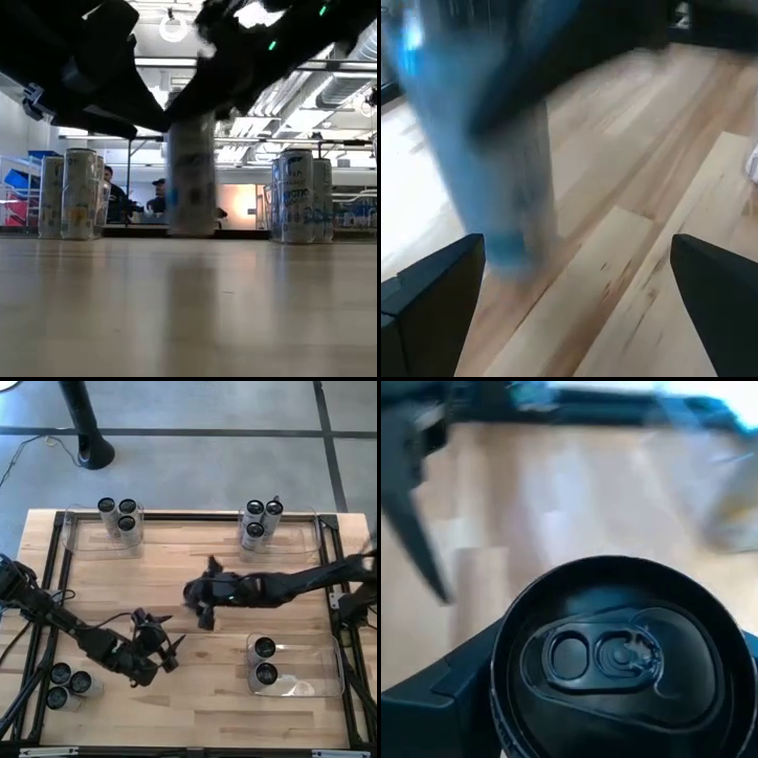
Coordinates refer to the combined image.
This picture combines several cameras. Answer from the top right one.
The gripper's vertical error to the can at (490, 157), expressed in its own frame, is 2.2 cm up.
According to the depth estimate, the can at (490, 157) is 13.2 cm from the camera.
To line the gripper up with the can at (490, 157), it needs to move 3.4 cm left.
